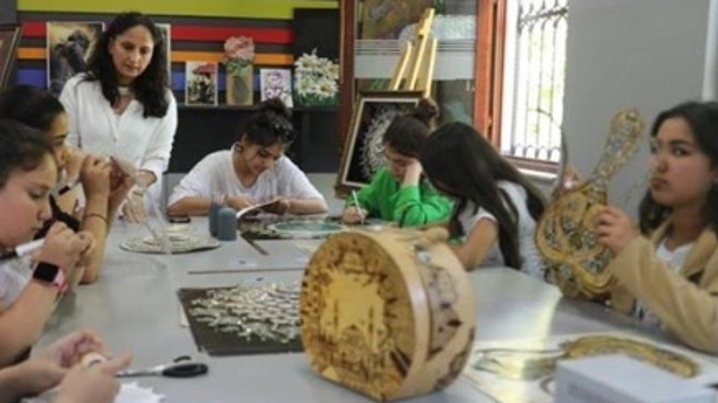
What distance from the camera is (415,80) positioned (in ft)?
15.1

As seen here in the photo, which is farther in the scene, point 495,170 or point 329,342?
point 495,170

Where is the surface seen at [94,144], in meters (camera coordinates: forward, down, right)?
(3.15, -0.23, -1.06)

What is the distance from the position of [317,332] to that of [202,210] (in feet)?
6.56

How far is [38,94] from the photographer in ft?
7.00

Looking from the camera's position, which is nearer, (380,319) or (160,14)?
(380,319)

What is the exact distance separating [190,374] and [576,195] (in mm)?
1000

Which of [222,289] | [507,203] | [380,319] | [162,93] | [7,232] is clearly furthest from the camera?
[162,93]

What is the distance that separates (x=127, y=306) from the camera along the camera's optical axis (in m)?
1.74

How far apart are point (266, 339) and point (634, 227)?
2.48ft

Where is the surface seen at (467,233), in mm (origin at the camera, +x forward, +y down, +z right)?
(2294, 92, 303)

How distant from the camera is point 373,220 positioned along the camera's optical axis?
3216 millimetres

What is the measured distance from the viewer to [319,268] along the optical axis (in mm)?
1338

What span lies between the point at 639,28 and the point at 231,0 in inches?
106

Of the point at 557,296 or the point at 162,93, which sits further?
the point at 162,93

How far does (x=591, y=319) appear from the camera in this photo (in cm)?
174

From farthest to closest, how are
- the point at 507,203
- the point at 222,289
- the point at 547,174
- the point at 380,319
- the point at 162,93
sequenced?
the point at 547,174 > the point at 162,93 > the point at 507,203 > the point at 222,289 > the point at 380,319

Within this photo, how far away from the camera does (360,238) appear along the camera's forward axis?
1.25m

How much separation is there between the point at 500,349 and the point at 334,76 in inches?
158

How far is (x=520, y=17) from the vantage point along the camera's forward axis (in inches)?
192

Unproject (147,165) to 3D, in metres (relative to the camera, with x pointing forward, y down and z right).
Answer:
(3.24, -0.15, -0.87)

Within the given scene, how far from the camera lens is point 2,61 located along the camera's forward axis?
3796mm

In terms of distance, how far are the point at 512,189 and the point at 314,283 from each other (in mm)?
1148
